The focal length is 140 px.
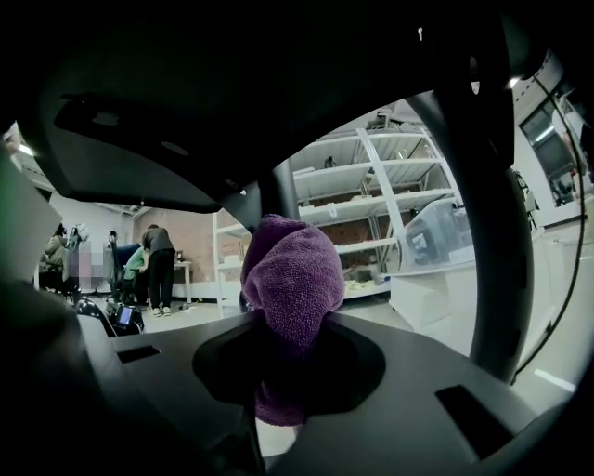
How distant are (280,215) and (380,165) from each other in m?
1.691

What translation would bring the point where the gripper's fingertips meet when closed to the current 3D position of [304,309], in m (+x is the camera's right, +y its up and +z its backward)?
(0.013, 0.009, 0.024)

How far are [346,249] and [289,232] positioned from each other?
1260mm

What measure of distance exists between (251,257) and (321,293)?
0.230ft

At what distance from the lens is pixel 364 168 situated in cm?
140.1

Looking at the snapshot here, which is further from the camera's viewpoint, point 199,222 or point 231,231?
point 199,222

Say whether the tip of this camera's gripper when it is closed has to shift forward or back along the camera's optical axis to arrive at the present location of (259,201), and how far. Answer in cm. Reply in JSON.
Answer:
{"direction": "forward", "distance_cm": 4.8}

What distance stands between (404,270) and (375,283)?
355mm

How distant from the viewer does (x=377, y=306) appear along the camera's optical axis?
114.8 cm

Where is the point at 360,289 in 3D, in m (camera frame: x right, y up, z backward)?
(0.623, -0.480, -1.223)

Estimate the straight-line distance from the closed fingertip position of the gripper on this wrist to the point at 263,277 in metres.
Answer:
0.032

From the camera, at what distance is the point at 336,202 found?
2.031 metres

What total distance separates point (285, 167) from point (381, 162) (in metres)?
1.700

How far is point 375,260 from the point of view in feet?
5.910

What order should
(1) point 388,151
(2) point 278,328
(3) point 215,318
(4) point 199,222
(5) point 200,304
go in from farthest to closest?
(4) point 199,222
(5) point 200,304
(1) point 388,151
(3) point 215,318
(2) point 278,328

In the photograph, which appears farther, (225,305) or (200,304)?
(200,304)

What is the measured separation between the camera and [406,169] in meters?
1.456

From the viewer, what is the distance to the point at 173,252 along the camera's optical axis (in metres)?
1.630

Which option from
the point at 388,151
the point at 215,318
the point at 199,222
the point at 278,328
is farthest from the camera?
the point at 199,222

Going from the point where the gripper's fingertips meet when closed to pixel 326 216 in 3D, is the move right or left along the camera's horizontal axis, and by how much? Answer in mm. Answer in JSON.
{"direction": "right", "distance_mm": 367}

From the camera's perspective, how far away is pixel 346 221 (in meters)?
1.930

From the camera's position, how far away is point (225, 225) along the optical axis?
233.4 centimetres

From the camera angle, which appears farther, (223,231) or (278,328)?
(223,231)

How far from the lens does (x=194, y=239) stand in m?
2.466

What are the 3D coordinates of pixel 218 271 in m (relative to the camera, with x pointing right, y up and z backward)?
(-0.894, -0.385, -1.508)

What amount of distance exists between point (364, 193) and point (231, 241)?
7.386 feet

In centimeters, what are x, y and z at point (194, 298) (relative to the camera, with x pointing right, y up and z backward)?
(-193.5, -115.2, -225.3)
